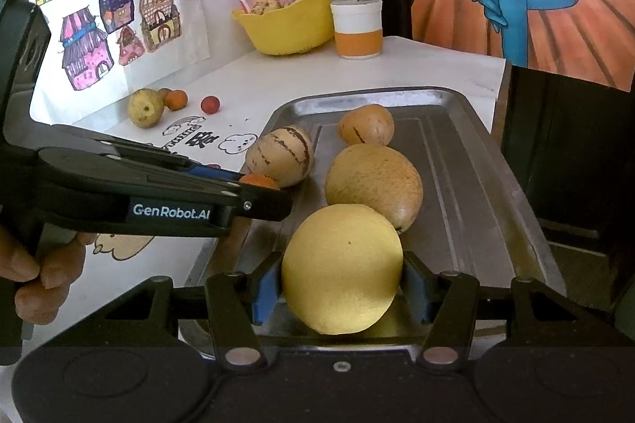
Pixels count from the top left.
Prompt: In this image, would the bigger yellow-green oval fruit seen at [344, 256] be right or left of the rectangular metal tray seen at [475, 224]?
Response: left

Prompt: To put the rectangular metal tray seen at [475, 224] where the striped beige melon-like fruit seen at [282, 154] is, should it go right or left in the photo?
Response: left

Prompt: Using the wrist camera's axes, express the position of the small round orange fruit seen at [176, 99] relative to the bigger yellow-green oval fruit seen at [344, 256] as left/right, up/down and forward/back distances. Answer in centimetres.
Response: left by 23.6 centimetres / up by 13.8 centimetres / forward by 31.6 centimetres

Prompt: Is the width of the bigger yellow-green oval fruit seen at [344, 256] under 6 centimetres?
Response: yep

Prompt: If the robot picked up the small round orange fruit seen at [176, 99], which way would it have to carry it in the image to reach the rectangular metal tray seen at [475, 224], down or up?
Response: down

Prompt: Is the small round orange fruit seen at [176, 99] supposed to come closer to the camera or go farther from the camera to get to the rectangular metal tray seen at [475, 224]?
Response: closer

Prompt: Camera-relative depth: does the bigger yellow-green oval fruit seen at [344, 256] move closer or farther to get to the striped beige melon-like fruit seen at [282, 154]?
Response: farther

